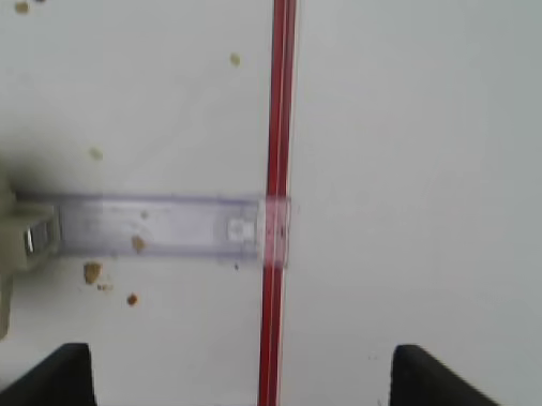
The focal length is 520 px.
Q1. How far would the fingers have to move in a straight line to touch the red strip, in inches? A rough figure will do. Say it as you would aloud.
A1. Seven inches.

